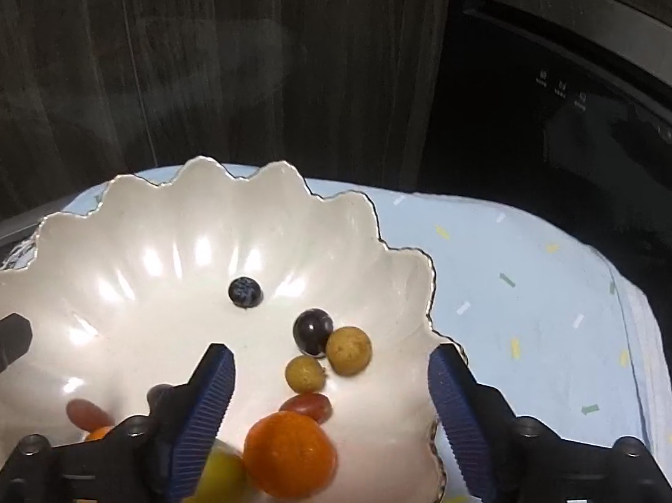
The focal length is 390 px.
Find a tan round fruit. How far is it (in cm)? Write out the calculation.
Position in the image: (349, 350)
Opposite edges: (338, 329), (360, 373)
Apparent size = √((360 - 338)² + (373 - 329)²) = 49 px
True size ≈ 2.8 cm
Distance from the camera = focal length · true size / apparent size = 390 · 2.8 / 49 = 22.3 cm
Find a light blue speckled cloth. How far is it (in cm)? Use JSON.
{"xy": [527, 291], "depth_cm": 27.3}
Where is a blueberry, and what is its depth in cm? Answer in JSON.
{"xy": [245, 291], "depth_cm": 25.0}
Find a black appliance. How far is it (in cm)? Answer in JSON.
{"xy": [608, 128], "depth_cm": 29.6}
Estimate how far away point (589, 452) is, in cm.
6.2
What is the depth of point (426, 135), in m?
0.580
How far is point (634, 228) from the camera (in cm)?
30.6
